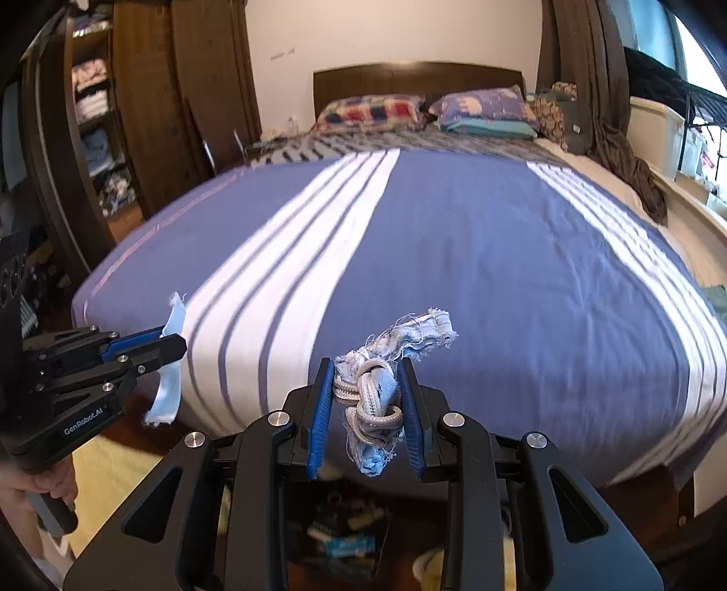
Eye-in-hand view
<question>What depth does the camera see the spot at pixel x=340, y=150 at? A rough figure will do.</question>
<answer>108 cm.</answer>
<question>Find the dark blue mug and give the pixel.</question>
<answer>Can't see any dark blue mug.</answer>
<question>What's the range from the camera to the spot at pixel x=206, y=341? A rough figure will do.</question>
<answer>27 cm.</answer>
